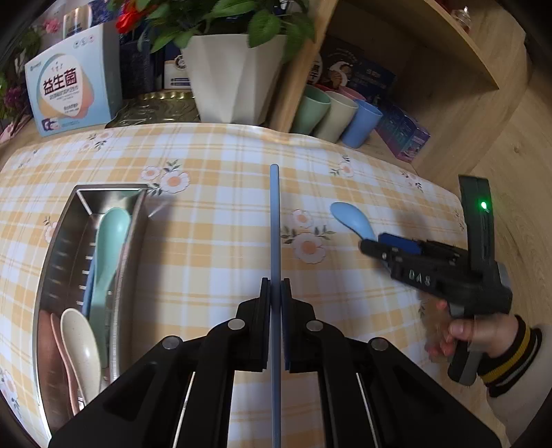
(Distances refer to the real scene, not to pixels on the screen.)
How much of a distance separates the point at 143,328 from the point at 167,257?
7.1 cm

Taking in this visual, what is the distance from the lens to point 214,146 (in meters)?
0.276

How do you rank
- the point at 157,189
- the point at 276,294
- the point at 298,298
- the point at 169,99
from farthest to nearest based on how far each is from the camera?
the point at 169,99 > the point at 157,189 > the point at 298,298 > the point at 276,294

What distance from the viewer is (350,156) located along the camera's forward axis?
34.9 cm

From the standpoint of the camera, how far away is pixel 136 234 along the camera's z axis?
15.8 centimetres

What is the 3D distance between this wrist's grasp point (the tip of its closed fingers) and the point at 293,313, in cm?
4.8

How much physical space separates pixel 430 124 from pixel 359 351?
622 mm

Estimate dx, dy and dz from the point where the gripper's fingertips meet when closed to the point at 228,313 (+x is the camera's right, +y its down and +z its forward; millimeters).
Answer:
(-39, 37, 37)

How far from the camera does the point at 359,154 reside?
0.371m

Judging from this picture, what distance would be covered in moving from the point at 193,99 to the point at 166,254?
0.412 meters

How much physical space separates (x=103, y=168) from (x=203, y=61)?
0.200 metres

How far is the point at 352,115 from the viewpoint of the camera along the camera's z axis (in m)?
0.350

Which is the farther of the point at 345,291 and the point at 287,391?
the point at 345,291

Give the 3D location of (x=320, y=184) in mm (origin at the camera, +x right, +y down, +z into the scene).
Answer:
(65, -63, 292)

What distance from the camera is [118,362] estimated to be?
8.9cm

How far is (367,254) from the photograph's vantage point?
0.744 feet

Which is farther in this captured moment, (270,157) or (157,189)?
(270,157)

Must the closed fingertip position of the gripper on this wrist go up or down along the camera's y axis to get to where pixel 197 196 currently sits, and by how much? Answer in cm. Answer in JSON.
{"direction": "up", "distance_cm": 7.1}

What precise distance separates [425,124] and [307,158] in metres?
0.433

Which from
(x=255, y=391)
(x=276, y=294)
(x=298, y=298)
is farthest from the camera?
(x=298, y=298)

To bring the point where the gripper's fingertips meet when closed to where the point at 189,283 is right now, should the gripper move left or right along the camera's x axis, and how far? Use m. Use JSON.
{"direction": "left", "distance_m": 0.074}

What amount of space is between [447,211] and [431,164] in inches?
5.43

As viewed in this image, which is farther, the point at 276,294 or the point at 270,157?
the point at 270,157

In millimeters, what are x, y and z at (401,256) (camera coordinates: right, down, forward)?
(116, 26, 169)

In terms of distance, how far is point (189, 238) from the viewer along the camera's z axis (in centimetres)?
19.7

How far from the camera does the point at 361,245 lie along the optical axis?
9.11 inches

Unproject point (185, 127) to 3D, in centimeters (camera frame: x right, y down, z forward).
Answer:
(-14.2, -16.2, 29.0)
